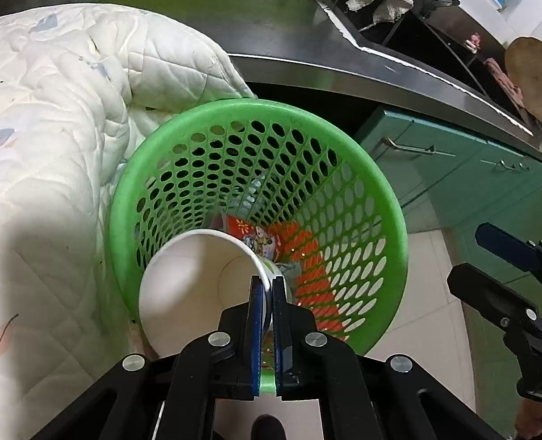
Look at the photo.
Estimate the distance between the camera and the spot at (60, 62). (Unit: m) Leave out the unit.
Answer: 0.14
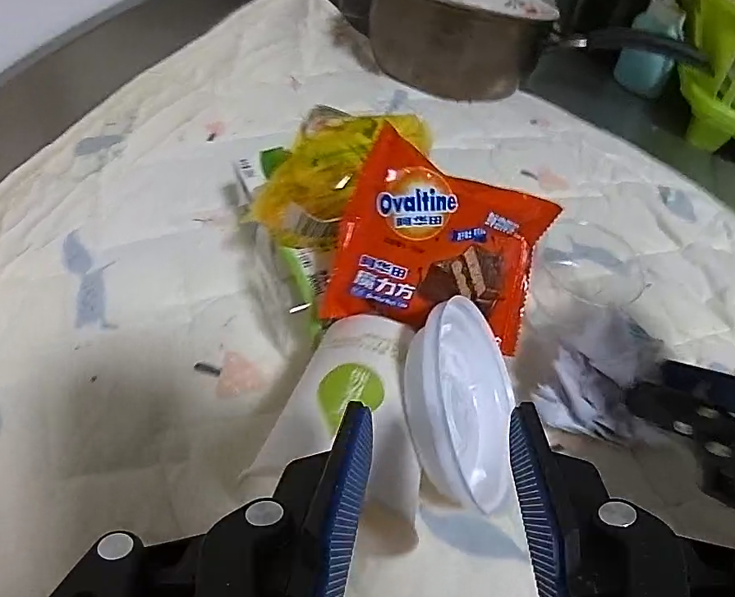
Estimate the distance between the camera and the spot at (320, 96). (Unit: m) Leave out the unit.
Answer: 0.42
